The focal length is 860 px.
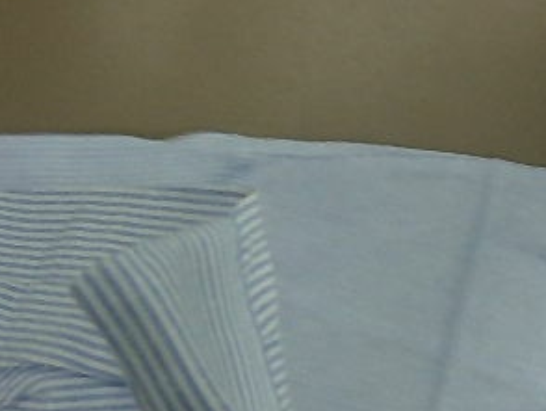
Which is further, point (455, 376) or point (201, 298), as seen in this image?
point (455, 376)

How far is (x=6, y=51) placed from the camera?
314 millimetres

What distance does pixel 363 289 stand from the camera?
36.4cm

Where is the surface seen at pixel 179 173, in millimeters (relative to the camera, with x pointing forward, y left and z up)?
(336, 36, 12)

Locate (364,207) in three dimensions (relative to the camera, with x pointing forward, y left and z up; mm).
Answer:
(371, -40, -1)

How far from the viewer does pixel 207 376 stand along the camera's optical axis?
191 mm

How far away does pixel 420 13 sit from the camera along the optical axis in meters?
0.402

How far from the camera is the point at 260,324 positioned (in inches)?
8.20

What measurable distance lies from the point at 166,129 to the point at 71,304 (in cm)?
7.7

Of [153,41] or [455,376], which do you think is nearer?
[153,41]

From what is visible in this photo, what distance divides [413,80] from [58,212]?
0.569ft

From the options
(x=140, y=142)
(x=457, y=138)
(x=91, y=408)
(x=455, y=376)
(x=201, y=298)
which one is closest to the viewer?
(x=201, y=298)

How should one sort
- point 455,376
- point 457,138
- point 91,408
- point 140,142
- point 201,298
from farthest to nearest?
point 457,138
point 455,376
point 140,142
point 91,408
point 201,298

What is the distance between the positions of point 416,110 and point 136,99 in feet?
0.432

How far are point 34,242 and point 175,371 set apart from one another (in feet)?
0.440

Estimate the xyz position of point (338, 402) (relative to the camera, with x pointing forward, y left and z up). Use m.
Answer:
(0.349, -0.027, -0.080)

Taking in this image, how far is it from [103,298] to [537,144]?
0.290 m

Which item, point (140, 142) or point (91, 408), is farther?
point (140, 142)

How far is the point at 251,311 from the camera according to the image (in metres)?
0.209

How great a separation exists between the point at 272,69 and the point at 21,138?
0.354ft

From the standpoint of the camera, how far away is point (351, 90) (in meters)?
0.379

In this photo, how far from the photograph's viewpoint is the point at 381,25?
1.284 feet

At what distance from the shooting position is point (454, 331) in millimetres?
380
